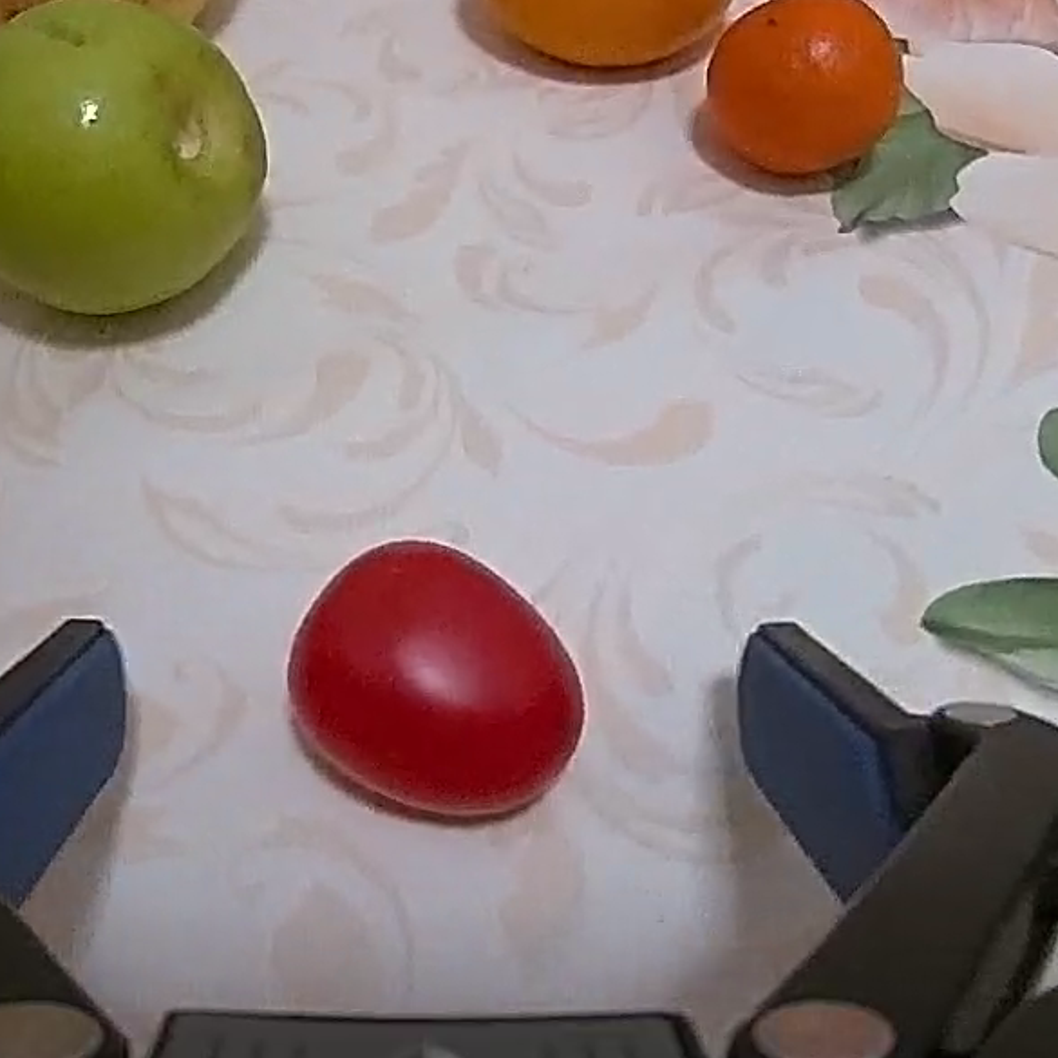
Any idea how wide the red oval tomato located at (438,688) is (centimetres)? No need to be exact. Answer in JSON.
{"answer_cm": 4}
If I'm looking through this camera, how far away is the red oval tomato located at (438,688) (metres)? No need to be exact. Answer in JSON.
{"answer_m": 0.15}
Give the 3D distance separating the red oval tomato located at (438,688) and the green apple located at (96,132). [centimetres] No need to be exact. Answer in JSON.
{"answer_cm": 10}
